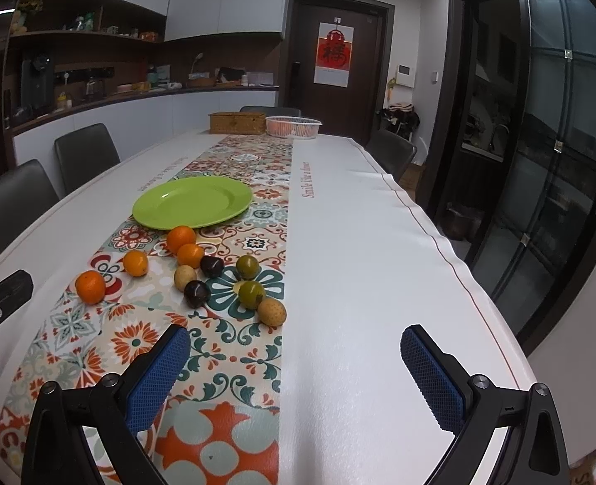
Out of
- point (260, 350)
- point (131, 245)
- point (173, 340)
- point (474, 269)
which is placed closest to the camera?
point (173, 340)

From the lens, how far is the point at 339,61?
2.001 metres

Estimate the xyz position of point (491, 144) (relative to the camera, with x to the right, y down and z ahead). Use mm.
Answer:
(2129, -1094, 2072)

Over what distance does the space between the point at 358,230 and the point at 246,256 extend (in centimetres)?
20.6

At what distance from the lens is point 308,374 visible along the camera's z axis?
0.197 metres

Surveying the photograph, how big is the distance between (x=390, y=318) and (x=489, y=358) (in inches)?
5.33

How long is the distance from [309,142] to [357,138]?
5.409 feet

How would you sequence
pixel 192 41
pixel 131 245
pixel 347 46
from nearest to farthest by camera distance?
pixel 131 245 < pixel 192 41 < pixel 347 46

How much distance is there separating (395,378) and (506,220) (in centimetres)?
137.3

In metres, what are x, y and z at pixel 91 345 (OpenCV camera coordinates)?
(-0.206, 0.101, 0.177)

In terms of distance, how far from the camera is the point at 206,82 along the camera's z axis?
179.9cm

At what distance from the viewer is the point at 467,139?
1.806 metres

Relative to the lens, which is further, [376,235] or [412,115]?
[412,115]

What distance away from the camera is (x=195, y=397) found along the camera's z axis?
6.49 inches

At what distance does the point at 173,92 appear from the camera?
1709mm

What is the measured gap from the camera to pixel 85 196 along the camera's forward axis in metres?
0.459

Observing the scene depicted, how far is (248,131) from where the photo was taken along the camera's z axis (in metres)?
1.069

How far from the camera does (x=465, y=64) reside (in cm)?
125.9

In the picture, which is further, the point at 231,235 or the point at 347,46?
the point at 347,46

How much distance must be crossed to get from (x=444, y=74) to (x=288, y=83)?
139.6 centimetres

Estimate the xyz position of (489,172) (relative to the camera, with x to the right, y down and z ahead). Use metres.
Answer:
(1.726, -0.639, 1.769)

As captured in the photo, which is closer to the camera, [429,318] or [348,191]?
[429,318]

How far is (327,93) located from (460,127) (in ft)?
4.242
